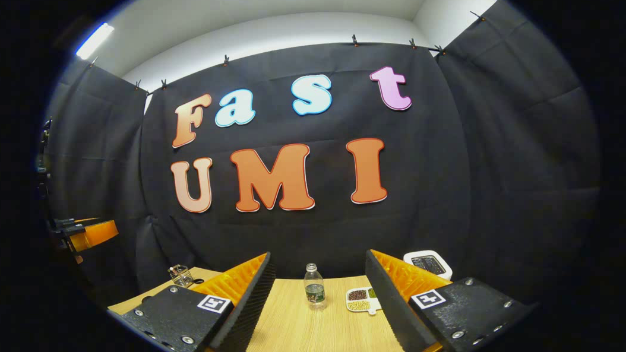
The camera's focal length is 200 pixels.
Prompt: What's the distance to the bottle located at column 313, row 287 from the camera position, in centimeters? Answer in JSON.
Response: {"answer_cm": 48.5}

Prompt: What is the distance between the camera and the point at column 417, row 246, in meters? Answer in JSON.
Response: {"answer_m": 0.748}

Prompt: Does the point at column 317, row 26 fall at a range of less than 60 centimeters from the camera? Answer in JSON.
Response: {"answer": false}

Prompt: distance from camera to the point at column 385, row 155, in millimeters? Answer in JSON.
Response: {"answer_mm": 773}

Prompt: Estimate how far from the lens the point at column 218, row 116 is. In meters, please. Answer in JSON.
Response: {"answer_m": 0.840}

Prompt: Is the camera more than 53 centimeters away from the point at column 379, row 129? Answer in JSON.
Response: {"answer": true}

